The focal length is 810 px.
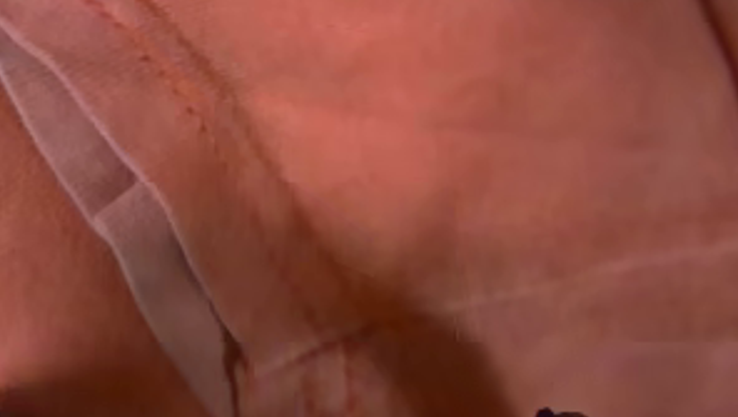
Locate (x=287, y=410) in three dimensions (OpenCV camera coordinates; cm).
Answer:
(-1.0, 2.5, 10.1)

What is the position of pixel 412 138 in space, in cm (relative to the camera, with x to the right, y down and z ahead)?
(0.5, -0.9, 10.8)

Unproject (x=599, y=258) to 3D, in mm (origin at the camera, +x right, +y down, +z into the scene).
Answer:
(30, 6, 111)

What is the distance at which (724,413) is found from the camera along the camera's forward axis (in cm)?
11.6

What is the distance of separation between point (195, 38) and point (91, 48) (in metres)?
0.01

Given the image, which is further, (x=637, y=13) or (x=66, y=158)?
(x=637, y=13)

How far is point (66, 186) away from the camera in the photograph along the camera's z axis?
0.09 metres

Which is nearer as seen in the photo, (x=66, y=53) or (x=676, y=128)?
(x=66, y=53)

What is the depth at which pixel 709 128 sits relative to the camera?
11.8 cm

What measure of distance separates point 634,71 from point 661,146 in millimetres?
11

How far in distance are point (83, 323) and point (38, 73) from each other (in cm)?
3.1

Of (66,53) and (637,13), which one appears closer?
(66,53)

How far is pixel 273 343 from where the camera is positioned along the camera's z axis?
10.0cm

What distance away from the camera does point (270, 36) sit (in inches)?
4.02

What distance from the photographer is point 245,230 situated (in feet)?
0.33

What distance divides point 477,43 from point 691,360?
52mm

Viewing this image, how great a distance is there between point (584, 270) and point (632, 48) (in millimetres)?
32

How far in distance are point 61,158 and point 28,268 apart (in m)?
0.01

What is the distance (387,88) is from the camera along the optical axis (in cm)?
10.7

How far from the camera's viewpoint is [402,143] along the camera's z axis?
0.352ft

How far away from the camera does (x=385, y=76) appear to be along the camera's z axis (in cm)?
10.7
